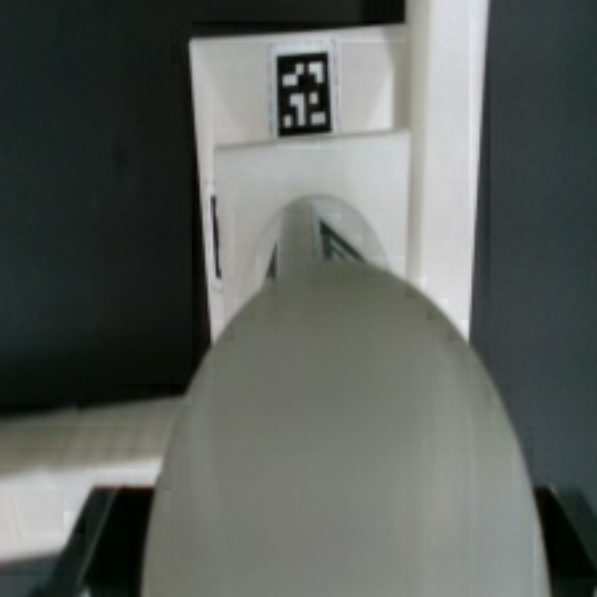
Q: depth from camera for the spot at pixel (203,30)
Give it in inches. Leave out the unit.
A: 6.7
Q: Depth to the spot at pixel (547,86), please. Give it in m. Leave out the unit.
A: 0.183
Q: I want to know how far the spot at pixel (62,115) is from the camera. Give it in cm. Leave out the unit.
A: 17.5
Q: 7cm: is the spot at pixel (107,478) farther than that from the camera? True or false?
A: true
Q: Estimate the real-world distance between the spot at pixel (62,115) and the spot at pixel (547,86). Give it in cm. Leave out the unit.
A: 20.5
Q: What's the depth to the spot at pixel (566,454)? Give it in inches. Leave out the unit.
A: 8.6
